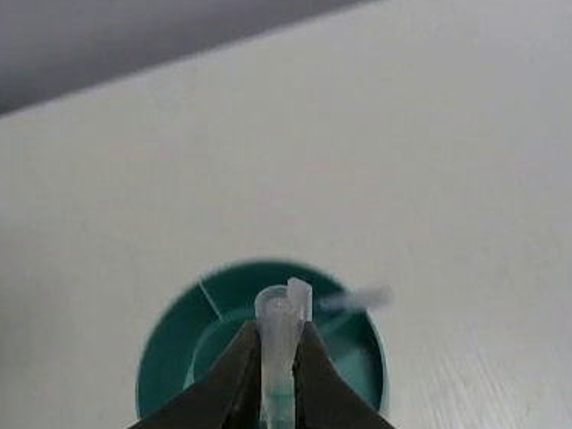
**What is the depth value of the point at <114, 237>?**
Around 52.5cm.

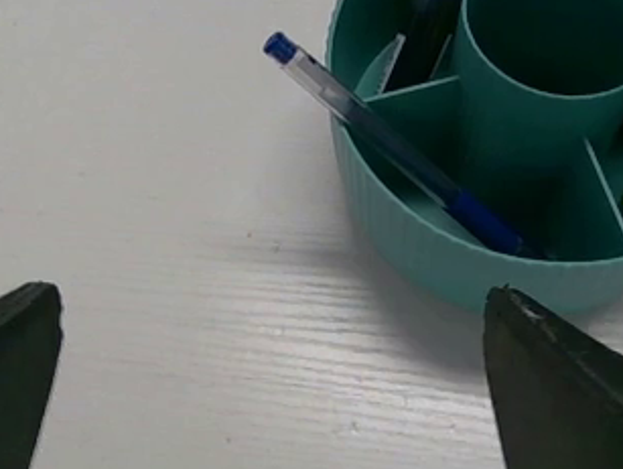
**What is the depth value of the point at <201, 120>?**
Around 37.4cm.

